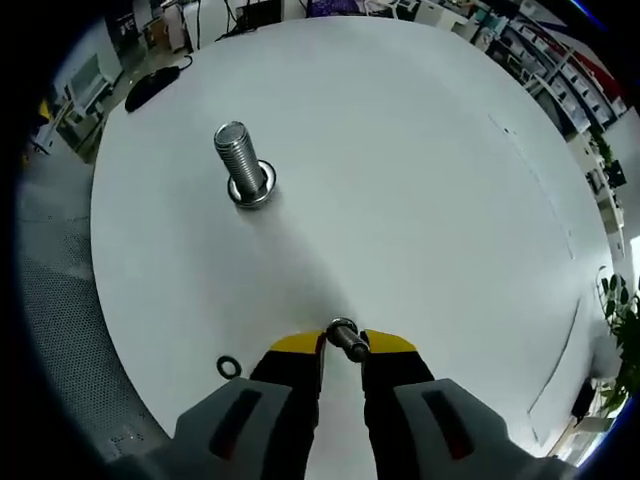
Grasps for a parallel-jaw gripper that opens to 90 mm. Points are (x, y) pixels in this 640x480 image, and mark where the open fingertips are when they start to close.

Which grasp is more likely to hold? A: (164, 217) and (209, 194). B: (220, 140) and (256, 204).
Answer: B

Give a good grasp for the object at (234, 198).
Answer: [[211, 179], [271, 149]]

